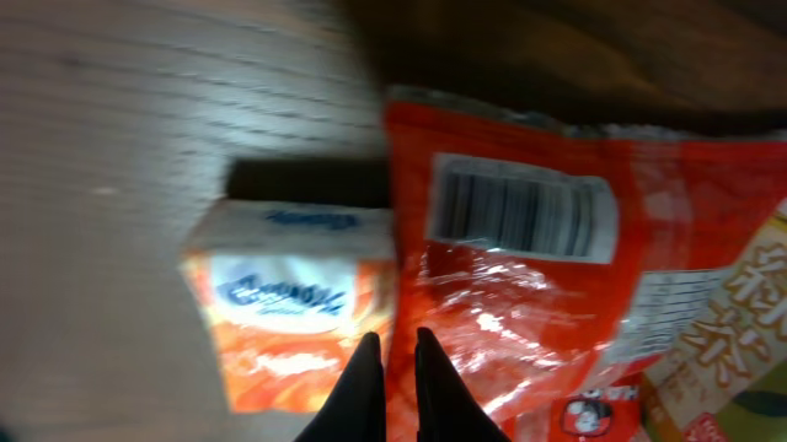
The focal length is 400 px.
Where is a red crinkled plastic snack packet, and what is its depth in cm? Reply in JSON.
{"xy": [578, 227], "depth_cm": 9.0}
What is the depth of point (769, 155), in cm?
10.2
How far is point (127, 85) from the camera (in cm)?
9.5
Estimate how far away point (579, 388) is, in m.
0.119
